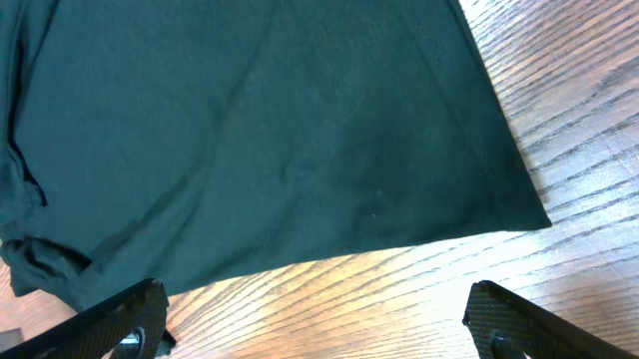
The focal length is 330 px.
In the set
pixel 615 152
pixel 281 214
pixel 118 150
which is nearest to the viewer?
pixel 615 152

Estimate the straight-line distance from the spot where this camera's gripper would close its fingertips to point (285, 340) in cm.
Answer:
22.9

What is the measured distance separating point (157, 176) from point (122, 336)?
205mm

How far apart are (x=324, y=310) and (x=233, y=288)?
0.090m

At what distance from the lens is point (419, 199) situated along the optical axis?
0.178 m

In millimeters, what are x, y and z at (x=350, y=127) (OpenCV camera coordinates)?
(19, -28, 177)

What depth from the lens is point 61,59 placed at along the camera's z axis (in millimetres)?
245

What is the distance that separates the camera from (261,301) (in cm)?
28.2

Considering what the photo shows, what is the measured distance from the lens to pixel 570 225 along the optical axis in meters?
0.154

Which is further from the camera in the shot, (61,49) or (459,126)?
(61,49)

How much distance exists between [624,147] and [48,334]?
19.6cm

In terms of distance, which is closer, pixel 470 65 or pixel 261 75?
pixel 470 65

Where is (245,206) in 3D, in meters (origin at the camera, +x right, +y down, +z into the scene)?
(-0.052, 0.021, 0.235)

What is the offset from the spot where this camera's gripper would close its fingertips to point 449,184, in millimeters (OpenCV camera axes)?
(69, -31, 73)

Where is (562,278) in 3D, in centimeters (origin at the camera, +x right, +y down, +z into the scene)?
(12.7, 5.2, 16.6)

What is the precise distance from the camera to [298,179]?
206 mm

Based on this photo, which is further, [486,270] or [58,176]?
[58,176]

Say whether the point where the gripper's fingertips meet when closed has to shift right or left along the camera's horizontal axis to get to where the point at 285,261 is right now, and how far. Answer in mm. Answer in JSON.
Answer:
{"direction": "left", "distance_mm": 23}

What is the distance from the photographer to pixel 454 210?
17.3cm

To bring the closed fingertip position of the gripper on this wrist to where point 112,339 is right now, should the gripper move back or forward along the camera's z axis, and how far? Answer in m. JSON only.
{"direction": "back", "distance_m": 0.024}

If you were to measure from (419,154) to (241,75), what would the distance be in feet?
0.365

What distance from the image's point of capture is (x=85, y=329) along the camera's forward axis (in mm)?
63

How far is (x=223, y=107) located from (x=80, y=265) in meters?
0.321

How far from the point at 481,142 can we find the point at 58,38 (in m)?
0.295

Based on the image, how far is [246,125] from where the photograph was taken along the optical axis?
0.204m

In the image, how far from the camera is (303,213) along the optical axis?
0.216 metres

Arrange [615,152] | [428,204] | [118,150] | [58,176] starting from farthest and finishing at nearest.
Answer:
1. [58,176]
2. [118,150]
3. [428,204]
4. [615,152]
